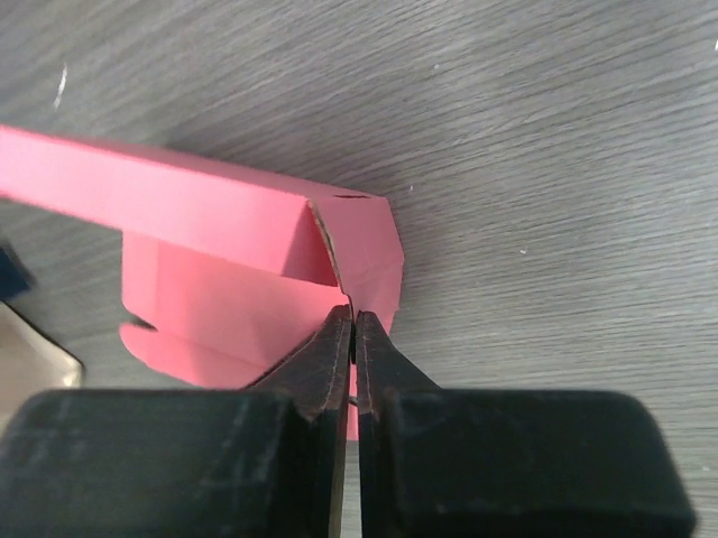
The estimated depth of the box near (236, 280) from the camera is 23 cm.
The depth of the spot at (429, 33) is 17 cm.
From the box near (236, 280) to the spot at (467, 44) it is 15 cm.
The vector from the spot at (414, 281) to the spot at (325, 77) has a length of 10 cm.
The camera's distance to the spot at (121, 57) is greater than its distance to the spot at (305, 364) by 13 cm.
